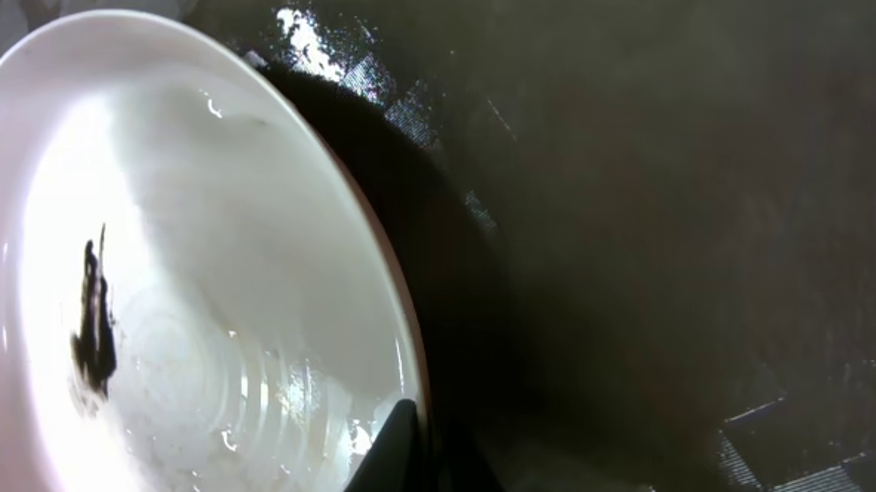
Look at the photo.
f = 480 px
Compared with the jaws, the white plate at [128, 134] is off to the left.
Depth-wise, along the approach, the white plate lies in front of the fingers by 0.067 metres.
In the wrist camera image, the vertical offset of the white plate from the gripper's pointing line is 0.043 metres up.
